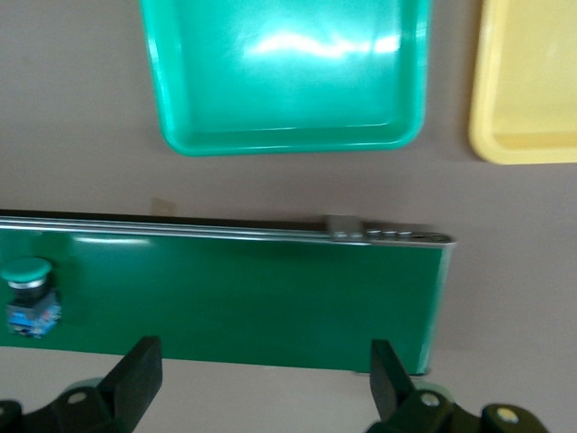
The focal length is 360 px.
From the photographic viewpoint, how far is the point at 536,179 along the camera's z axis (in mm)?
360

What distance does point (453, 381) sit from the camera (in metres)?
0.46

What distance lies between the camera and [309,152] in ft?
1.22

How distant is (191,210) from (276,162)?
0.370ft

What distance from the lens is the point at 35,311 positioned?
35.5cm

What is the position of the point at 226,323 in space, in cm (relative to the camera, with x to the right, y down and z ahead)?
(-6.4, 11.1, 37.1)

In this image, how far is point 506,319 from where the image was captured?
1.373 ft

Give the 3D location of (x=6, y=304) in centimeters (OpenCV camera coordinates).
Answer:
(-30.8, 9.6, 38.9)

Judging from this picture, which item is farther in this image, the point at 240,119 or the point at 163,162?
the point at 163,162

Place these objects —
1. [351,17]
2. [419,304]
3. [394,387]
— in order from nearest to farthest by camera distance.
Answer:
1. [394,387]
2. [351,17]
3. [419,304]

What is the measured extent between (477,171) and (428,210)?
0.06m

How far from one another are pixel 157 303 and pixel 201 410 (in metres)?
0.24

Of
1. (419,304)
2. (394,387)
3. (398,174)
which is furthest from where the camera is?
(398,174)

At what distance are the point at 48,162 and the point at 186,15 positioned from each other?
0.22 metres

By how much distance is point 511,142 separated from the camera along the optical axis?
13.39 inches

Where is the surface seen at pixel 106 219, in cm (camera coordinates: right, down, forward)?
(-21.3, 0.3, 41.8)

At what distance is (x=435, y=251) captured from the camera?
32.7 cm

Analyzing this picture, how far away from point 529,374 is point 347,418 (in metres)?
0.24

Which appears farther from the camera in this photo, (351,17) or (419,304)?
(419,304)

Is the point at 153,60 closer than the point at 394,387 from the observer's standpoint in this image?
No

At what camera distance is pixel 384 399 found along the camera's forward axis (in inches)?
4.92

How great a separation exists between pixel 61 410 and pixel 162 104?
300 mm

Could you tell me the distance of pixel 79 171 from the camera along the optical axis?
401 mm
